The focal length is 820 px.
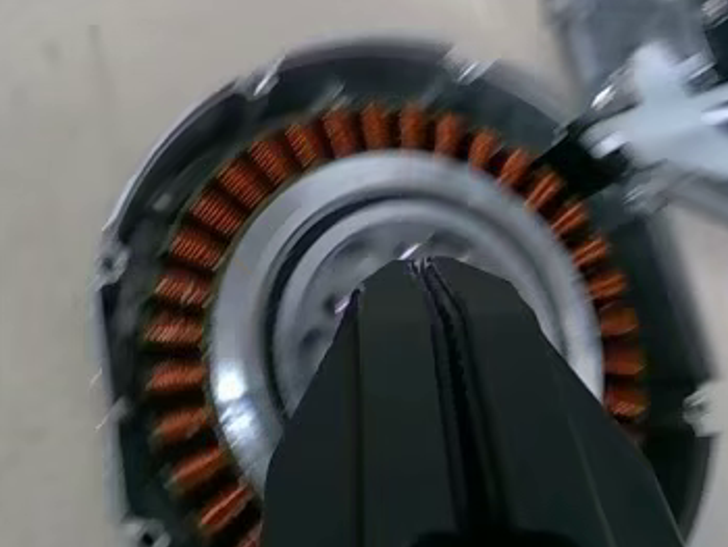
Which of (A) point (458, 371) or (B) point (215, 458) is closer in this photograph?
(A) point (458, 371)

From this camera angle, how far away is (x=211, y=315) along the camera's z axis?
11.4 centimetres

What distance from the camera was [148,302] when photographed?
11.2 cm

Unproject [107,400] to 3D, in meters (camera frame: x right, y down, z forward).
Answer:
(-0.031, 0.015, 0.100)

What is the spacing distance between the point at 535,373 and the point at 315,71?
7.1cm

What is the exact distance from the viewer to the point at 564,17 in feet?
0.41

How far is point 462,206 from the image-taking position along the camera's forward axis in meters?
0.13

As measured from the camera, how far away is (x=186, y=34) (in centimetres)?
14.8

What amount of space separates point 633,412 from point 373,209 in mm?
52

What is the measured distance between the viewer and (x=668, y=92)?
0.13m

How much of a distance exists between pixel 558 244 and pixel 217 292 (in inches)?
2.24

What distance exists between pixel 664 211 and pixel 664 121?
17mm

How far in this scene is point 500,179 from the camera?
13.7 cm

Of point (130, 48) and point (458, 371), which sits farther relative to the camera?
point (130, 48)

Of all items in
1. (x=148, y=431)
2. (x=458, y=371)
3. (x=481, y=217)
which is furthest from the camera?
(x=481, y=217)

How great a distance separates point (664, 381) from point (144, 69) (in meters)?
0.10

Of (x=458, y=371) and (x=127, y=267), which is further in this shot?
(x=127, y=267)

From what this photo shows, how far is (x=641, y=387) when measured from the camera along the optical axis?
0.449ft

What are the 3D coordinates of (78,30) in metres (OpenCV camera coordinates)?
(-0.051, -0.043, 0.141)

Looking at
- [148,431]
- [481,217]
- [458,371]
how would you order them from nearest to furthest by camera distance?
[458,371]
[148,431]
[481,217]

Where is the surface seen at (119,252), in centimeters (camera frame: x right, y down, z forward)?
(-3.2, -0.3, 10.8)

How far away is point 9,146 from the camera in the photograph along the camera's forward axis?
13.3cm

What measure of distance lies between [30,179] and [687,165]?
0.350ft
